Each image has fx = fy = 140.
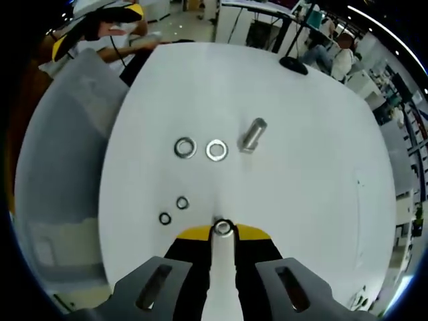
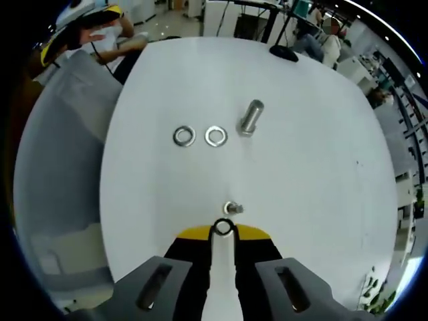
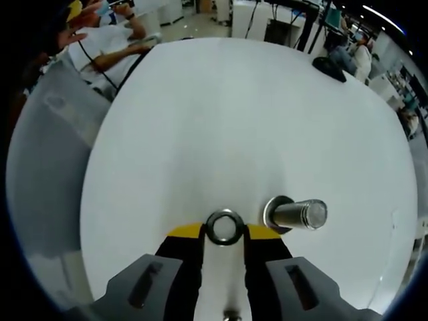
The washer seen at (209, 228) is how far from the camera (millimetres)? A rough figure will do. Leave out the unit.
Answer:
119
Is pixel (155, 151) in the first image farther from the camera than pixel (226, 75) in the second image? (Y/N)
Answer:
N.
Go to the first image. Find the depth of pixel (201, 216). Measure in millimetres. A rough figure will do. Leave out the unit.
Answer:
188
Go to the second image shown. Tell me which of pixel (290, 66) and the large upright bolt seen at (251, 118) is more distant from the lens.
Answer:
pixel (290, 66)
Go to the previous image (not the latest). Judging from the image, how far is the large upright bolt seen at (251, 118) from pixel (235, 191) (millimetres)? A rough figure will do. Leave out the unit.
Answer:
107
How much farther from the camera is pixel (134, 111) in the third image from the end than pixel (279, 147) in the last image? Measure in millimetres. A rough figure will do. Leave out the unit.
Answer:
85
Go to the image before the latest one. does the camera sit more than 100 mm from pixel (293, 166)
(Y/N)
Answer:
Y.
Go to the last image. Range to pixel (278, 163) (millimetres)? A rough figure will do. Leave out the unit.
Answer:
142
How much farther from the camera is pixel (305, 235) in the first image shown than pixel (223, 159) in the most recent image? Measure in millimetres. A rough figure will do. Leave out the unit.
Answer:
47
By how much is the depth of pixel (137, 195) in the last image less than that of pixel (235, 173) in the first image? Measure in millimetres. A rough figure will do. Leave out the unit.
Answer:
83
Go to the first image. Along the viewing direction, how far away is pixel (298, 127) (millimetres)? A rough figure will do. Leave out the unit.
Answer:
261
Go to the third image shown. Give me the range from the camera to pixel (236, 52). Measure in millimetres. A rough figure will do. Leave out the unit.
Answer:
224
